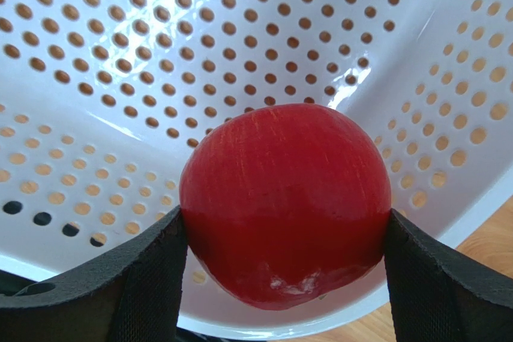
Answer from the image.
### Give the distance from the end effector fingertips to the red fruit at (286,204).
Approx. 1.3 in

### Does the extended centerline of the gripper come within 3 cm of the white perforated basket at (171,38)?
No

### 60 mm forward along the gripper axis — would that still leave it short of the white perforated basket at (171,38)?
Yes

